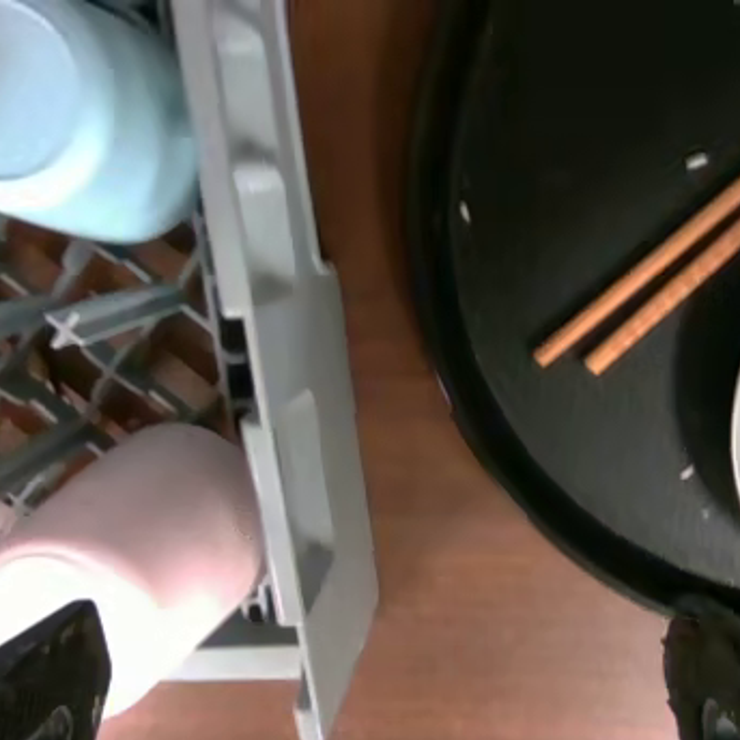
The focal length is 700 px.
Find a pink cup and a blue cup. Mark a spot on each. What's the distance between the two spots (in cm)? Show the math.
Pink cup: pixel (121, 564), depth ≈ 18.5 cm
Blue cup: pixel (24, 108), depth ≈ 17.2 cm
Gap across the image ≈ 11.8 cm
Depth gap = 18.5 - 17.2 = 1.3 cm
Total distance = √(gap across the image² + depth gap²) = √(11.8² + 1.3²) = 11.9 cm
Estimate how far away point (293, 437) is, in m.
0.23
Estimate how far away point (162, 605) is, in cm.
19.1
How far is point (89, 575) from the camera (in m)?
0.18
